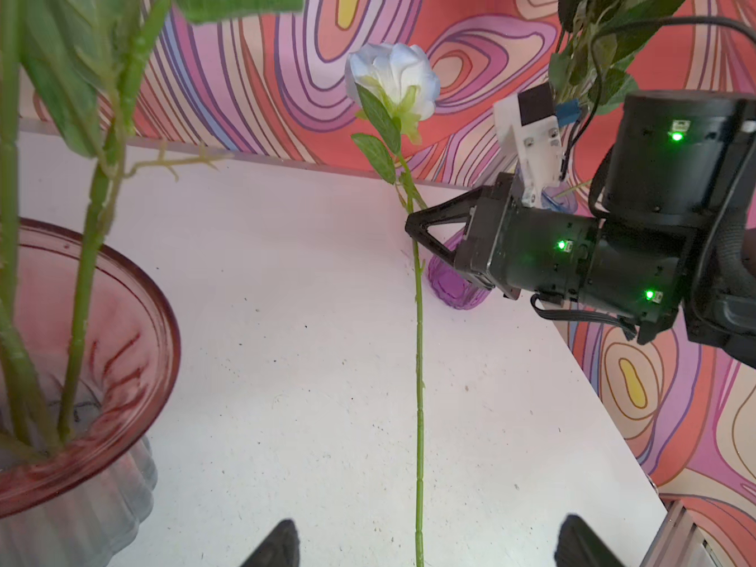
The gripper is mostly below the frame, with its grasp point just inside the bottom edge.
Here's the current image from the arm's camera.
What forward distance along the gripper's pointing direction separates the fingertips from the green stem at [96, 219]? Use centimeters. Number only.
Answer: 7.3
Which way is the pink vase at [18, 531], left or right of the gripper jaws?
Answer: left
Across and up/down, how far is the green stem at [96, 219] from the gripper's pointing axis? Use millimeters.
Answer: left by 114, up by 61
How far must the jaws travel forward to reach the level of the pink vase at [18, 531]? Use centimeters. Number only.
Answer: 4.7
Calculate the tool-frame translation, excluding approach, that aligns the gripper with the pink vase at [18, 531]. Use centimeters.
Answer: left by 17.3, down by 5.6
